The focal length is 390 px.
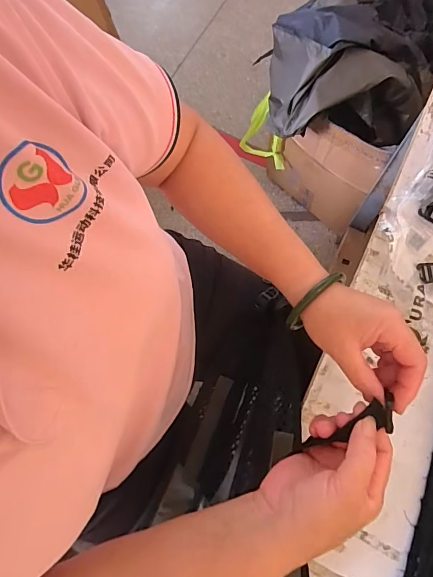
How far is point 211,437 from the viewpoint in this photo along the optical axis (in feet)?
1.755

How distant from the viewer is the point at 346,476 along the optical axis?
0.299 metres

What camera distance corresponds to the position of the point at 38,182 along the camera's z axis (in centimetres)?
20.5

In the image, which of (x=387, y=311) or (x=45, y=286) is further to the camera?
(x=387, y=311)

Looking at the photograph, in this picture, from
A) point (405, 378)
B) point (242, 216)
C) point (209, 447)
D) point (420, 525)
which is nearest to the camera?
point (405, 378)

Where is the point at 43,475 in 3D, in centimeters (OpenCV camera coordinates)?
(-9.9, 10.6, 26.2)

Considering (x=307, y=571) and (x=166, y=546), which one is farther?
(x=307, y=571)

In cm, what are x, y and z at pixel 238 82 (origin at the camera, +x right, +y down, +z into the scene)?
(9.0, -79.5, 136.4)

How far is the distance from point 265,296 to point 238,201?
0.192 m

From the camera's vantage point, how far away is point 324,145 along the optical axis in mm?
862

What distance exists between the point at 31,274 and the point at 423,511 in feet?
1.461

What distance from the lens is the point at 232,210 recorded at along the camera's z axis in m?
0.350

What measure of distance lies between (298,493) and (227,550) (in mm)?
64

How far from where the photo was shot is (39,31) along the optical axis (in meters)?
0.188

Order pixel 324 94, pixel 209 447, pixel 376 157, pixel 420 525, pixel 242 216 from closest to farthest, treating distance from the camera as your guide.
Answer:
pixel 242 216 < pixel 420 525 < pixel 209 447 < pixel 324 94 < pixel 376 157

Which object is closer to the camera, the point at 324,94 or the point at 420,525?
the point at 420,525

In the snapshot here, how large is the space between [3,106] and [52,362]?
14.1 centimetres

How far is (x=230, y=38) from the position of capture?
1.406 metres

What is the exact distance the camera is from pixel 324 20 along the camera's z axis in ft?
2.283

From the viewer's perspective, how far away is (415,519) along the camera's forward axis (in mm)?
423

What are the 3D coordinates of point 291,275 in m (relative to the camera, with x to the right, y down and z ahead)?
(0.071, -0.016, 0.346)

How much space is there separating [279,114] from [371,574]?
0.793 meters

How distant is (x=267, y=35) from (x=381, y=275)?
1.323 meters
